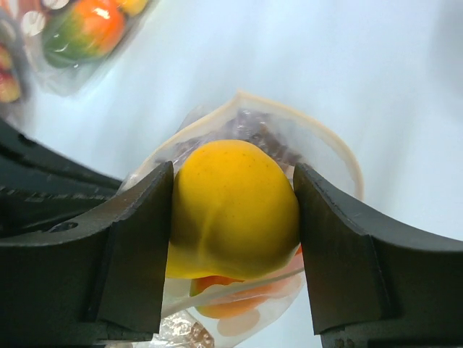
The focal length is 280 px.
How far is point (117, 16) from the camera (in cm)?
36.4
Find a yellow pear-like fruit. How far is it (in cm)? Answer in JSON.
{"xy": [235, 206], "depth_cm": 11.3}
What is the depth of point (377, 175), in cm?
28.2
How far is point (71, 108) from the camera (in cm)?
41.5
